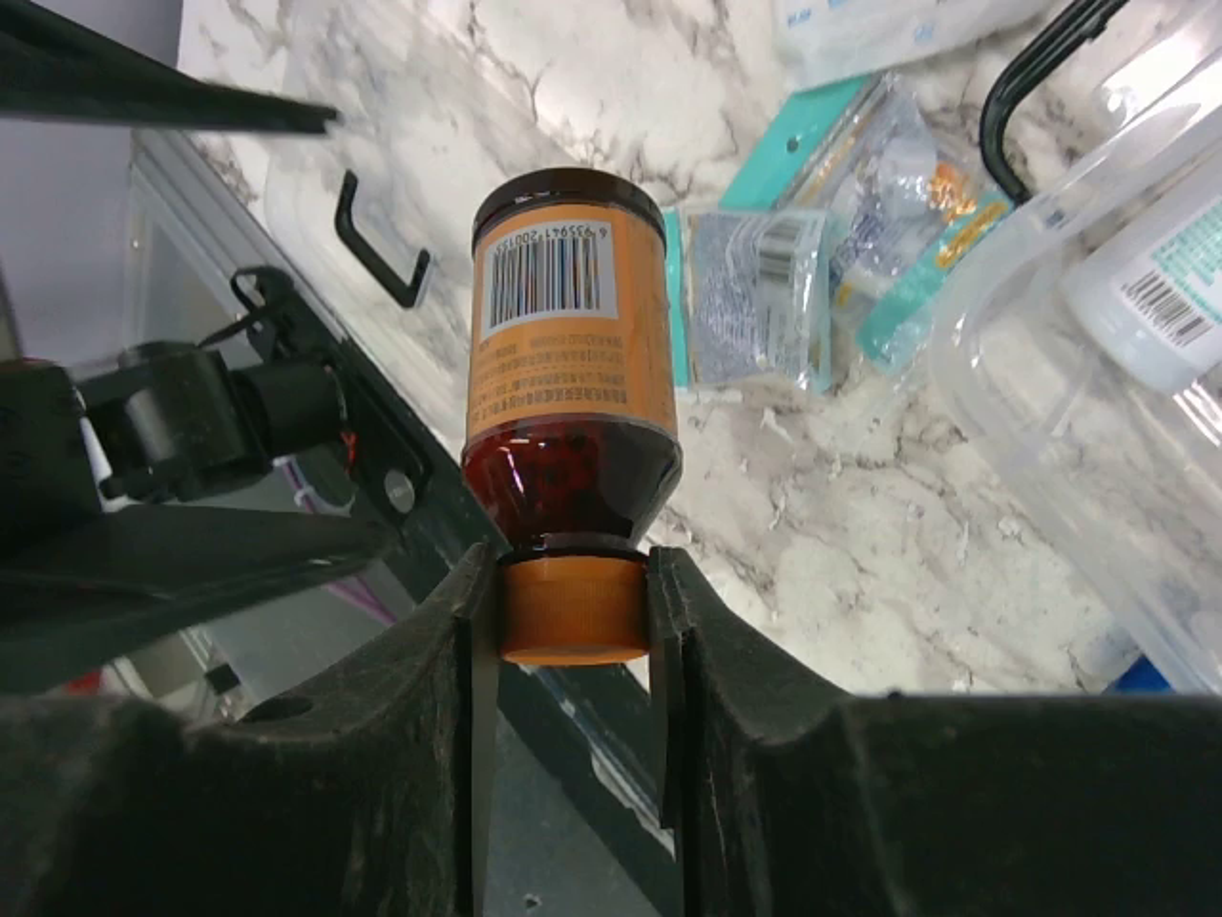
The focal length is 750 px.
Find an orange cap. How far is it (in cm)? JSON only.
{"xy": [575, 610], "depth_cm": 11.9}
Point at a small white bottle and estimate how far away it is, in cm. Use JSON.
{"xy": [1142, 295], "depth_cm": 19.0}
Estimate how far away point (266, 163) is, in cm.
49.1
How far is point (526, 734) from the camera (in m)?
0.072
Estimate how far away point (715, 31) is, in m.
0.284
